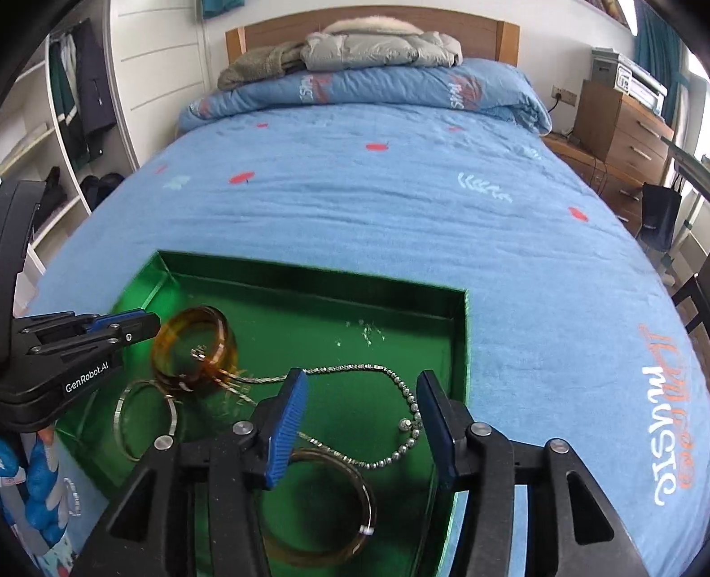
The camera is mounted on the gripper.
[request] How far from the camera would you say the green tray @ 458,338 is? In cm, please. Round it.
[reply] The camera is 17 centimetres from the green tray @ 458,338.
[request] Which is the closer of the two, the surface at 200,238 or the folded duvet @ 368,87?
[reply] The surface at 200,238 is nearer the lens.
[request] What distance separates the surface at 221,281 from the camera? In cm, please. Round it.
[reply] Close to 24 centimetres.
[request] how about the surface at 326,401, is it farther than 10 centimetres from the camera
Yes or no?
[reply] yes
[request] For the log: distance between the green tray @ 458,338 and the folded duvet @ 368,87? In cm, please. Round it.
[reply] It's about 98 centimetres.
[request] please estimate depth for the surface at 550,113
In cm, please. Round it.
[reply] Roughly 105 centimetres.
